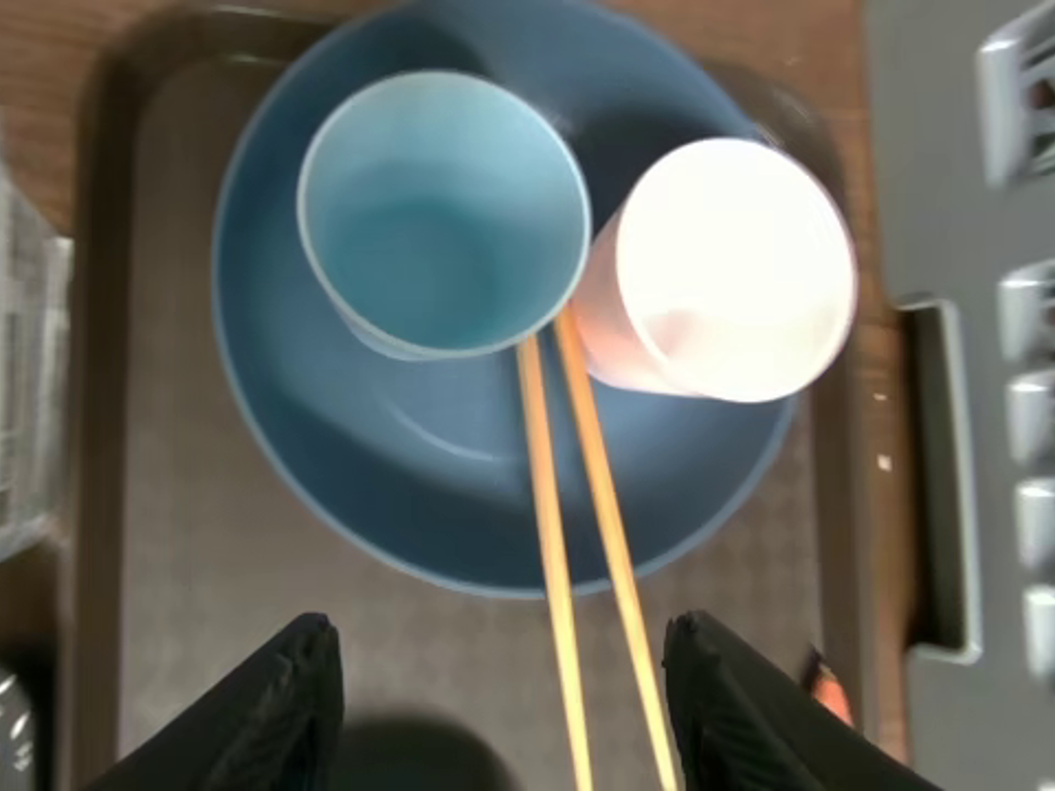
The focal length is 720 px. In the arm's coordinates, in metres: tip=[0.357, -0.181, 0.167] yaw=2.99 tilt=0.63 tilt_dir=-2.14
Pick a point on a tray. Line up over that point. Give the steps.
Tray: at (201, 541)
Going straight down, the gripper lands at: (377, 553)
Error right in the picture ≈ -0.055 m
Error up in the picture ≈ 0.000 m
Picture right, in the arm's axes = (cos(yaw), sin(yaw)) = (cos(2.99), sin(2.99)) = (-0.989, 0.151)
Picture up, in the arm's axes = (-sin(yaw), cos(yaw)) = (-0.151, -0.989)
Move = error right · picture right + error up · picture up = -0.055 · (-0.989, 0.151) + 0.000 · (-0.151, -0.989) = (0.054, -0.008) m
Goal = tip + move = (0.357, -0.181) + (0.054, -0.008) = (0.411, -0.189) m
Length of the move = √(0.054² + (-0.008)²) = 0.055 m
Already lined up (within 0.02 m)? 0.055 ≥ 0.02, so no
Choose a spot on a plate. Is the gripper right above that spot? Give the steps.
Plate: at (392, 438)
Going straight down, the gripper lands at: (377, 553)
Error right in the picture ≈ 0.010 m
Error up in the picture ≈ 0.037 m
Picture right, in the arm's axes = (cos(yaw), sin(yaw)) = (cos(2.99), sin(2.99)) = (-0.989, 0.151)
Picture up, in the arm's axes = (-sin(yaw), cos(yaw)) = (-0.151, -0.989)
Move = error right · picture right + error up · picture up = 0.010 · (-0.989, 0.151) + 0.037 · (-0.151, -0.989) = (-0.015, -0.035) m
Goal = tip + move = (0.357, -0.181) + (-0.015, -0.035) = (0.342, -0.216) m
Length of the move = √((-0.015)² + (-0.035)²) = 0.038 m
Lined up (within 0.02 m)? 0.038 ≥ 0.02, so no
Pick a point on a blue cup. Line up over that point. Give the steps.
Blue cup: at (440, 185)
Going straight down, the gripper lands at: (377, 553)
Error right in the picture ≈ 0.015 m
Error up in the picture ≈ 0.113 m
Picture right, in the arm's axes = (cos(yaw), sin(yaw)) = (cos(2.99), sin(2.99)) = (-0.989, 0.151)
Picture up, in the arm's axes = (-sin(yaw), cos(yaw)) = (-0.151, -0.989)
Move = error right · picture right + error up · picture up = 0.015 · (-0.989, 0.151) + 0.113 · (-0.151, -0.989) = (-0.032, -0.109) m
Goal = tip + move = (0.357, -0.181) + (-0.032, -0.109) = (0.325, -0.290) m
Length of the move = √((-0.032)² + (-0.109)²) = 0.114 m
Already lined up (within 0.02 m)? 0.114 ≥ 0.02, so no
